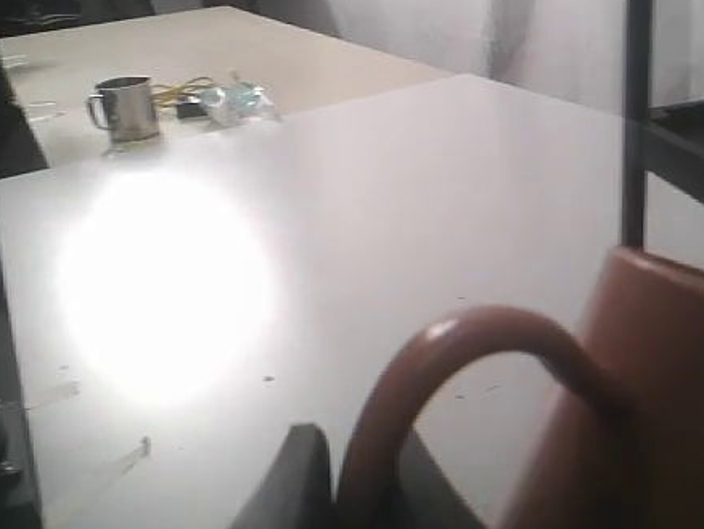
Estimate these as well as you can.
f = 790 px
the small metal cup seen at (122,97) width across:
10cm
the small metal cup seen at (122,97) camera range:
122cm
